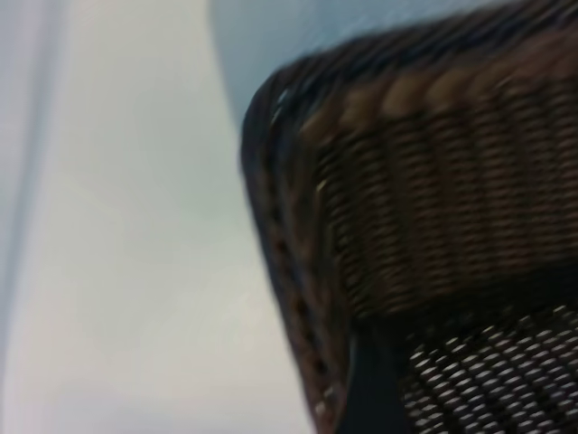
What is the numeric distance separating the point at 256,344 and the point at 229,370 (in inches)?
0.69

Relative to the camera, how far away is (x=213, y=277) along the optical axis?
7.67 inches

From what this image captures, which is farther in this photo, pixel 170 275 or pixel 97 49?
pixel 170 275

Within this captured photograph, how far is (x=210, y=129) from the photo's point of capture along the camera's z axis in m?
0.174

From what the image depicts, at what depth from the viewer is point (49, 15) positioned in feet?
0.511

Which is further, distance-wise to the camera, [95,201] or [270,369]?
[270,369]

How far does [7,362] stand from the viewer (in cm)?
19.7

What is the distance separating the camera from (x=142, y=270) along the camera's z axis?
0.624 feet

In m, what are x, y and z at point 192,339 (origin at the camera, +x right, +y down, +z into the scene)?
(-0.044, 0.058, 0.203)

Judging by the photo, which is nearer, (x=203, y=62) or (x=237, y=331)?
(x=203, y=62)

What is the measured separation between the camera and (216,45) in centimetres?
16.4

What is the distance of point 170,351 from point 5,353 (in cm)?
6.6

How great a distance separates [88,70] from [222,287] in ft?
0.318

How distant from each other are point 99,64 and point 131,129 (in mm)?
24

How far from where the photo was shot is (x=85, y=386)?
20.5cm

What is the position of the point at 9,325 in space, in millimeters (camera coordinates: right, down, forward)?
(-116, 49, 191)

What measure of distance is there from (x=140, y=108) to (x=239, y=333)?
4.05 inches

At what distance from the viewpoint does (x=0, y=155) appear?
168 millimetres

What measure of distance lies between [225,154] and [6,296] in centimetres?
10.4

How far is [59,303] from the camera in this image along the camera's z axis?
0.191 meters

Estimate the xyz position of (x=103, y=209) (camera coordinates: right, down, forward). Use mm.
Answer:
(-73, 2, 180)
